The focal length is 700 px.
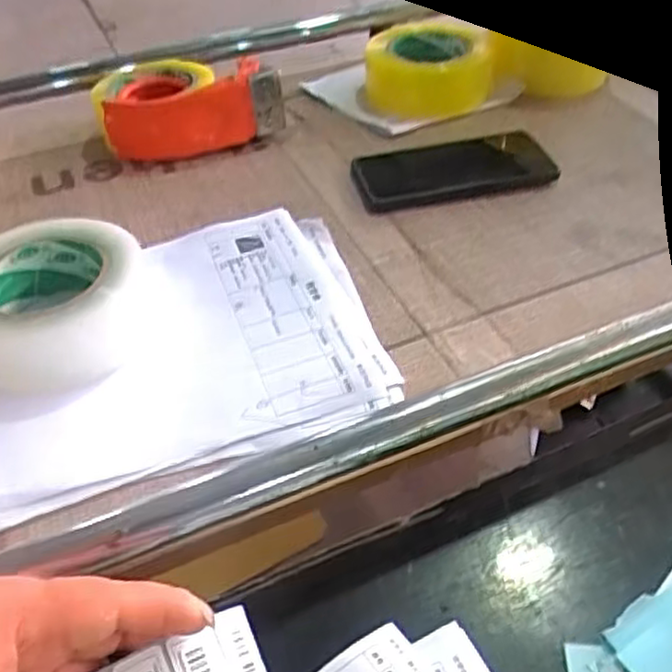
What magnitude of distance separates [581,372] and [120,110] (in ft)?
1.428

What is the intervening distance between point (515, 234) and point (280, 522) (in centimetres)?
27.3

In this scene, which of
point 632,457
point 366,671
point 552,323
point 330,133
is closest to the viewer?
point 366,671

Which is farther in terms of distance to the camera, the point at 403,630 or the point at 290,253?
the point at 290,253

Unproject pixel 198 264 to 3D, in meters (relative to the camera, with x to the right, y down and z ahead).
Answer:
(-0.100, -0.052, 0.509)

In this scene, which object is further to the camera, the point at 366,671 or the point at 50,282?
the point at 50,282

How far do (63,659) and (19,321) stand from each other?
0.742 ft

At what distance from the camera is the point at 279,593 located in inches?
14.89

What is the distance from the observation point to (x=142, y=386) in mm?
436

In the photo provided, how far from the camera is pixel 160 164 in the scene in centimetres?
61.8

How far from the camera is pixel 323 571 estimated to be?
0.386 metres

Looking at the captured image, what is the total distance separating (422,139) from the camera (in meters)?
0.615

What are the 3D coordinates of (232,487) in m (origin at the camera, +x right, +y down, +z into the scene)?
(-0.049, 0.072, 0.334)

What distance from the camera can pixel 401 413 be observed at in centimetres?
36.3

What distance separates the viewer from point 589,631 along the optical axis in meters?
0.343

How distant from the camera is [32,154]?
0.645m

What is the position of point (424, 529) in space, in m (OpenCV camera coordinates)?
(0.050, 0.109, 0.395)

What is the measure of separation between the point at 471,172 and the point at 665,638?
14.34 inches

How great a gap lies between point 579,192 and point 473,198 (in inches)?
3.32

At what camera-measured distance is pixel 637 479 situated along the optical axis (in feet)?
1.347

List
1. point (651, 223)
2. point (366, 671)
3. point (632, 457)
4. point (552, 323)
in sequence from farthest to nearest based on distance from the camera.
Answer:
point (651, 223) → point (552, 323) → point (632, 457) → point (366, 671)

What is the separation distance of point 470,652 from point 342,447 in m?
0.118

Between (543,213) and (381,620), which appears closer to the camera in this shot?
(381,620)
